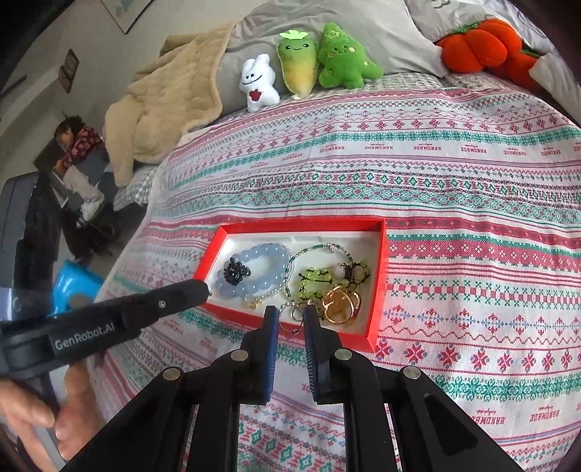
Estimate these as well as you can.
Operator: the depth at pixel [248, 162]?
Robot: I'd say 15.7 inches.
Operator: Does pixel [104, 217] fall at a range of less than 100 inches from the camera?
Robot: yes
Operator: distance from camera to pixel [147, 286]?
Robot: Maybe 11.9 inches.
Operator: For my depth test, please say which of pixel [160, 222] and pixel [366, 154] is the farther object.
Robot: Pixel [160, 222], it's more distant.
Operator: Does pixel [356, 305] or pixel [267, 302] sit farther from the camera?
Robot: That's pixel [267, 302].
